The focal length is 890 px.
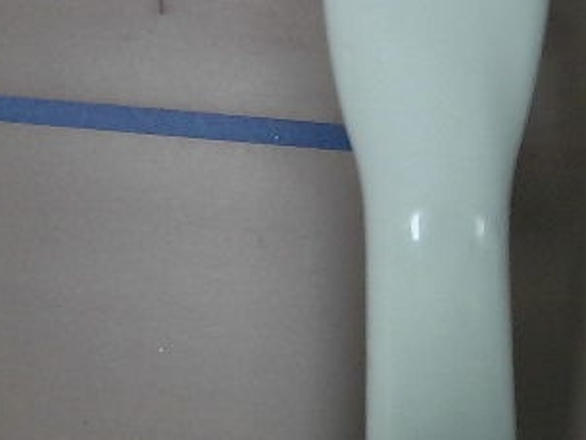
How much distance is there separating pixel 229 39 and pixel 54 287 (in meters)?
0.12

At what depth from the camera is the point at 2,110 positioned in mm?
349

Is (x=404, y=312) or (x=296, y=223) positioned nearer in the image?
(x=404, y=312)

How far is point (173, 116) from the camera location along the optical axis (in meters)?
0.34

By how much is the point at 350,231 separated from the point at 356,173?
0.075 ft

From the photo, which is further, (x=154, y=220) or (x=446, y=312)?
(x=154, y=220)

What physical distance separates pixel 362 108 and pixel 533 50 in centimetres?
3.2

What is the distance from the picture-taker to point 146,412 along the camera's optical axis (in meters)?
0.38

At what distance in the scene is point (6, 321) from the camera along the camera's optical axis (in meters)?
0.38

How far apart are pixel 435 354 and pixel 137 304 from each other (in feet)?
0.78

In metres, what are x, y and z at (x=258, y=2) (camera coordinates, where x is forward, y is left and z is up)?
(0.323, 0.012, 0.079)

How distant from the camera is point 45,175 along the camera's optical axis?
13.97 inches

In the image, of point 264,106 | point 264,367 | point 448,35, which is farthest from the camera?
point 264,367

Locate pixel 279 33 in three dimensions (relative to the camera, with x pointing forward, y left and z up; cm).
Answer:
(32.5, 0.5, 6.8)

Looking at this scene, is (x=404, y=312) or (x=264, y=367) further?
(x=264, y=367)

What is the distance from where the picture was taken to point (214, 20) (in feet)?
1.07

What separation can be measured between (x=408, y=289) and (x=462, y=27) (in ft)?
0.14

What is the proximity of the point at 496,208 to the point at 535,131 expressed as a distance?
18.2 cm

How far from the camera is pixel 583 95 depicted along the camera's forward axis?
0.31m

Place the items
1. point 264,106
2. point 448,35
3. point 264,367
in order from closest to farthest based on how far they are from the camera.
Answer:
point 448,35 < point 264,106 < point 264,367

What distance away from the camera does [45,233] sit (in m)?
0.36

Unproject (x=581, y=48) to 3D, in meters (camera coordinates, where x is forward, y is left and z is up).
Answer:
(0.309, -0.103, 0.061)

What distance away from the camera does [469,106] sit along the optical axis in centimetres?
14.5
